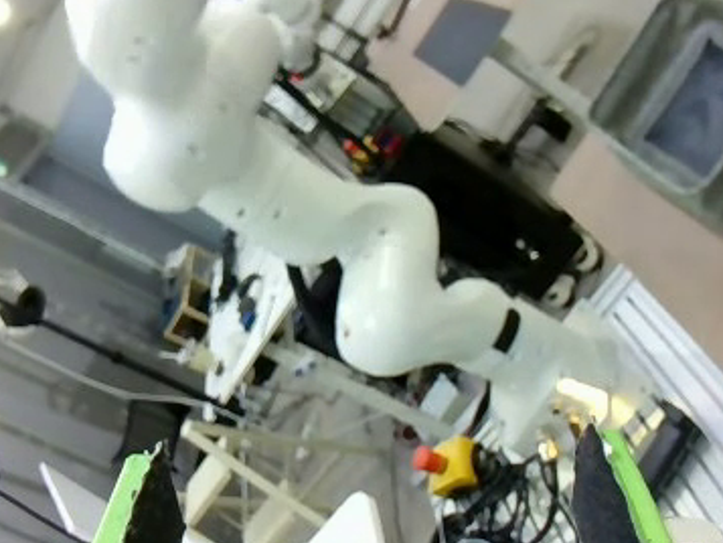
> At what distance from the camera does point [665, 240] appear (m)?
Roughly 0.794 metres.
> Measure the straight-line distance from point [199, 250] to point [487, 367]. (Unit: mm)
Roughly 4119 millimetres.
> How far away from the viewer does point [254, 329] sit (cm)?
Roughly 223.3 centimetres.
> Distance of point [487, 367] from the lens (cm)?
Roughly 90.8 centimetres.
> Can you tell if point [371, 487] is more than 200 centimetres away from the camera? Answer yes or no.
Yes.
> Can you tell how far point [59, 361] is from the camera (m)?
Roughly 3.921 metres.
